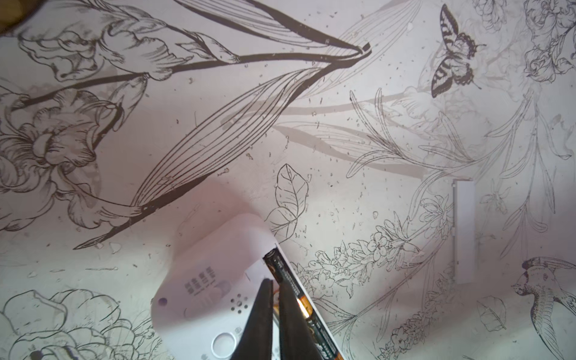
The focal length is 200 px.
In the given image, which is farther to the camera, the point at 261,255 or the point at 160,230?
the point at 160,230

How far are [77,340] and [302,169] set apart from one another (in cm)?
19.1

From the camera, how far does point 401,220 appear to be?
0.198 m

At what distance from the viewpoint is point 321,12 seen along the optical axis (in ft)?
0.581

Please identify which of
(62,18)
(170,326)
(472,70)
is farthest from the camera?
(472,70)

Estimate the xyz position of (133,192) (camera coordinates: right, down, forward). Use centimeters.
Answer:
(-10.9, 0.8, 13.8)

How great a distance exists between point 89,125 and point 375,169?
0.225m

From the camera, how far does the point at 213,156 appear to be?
152 millimetres

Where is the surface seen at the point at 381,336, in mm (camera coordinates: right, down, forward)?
(84, 133, 191)

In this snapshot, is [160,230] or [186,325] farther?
[160,230]

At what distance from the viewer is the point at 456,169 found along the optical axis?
217 millimetres

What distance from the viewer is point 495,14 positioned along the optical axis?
9.21 inches

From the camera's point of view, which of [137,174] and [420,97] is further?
[420,97]

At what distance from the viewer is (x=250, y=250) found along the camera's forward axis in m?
0.114

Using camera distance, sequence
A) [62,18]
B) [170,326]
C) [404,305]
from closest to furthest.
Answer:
[170,326] < [62,18] < [404,305]

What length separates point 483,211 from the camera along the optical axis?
22.6 cm

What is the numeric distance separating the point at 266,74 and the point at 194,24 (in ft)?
0.208

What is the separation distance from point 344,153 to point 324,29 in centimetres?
10.4

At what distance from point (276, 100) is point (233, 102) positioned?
1.35 inches

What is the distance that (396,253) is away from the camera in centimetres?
19.6

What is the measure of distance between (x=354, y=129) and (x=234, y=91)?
0.352ft

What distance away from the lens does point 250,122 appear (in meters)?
0.160

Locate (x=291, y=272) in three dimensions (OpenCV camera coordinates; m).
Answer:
(0.002, 0.053, 0.125)
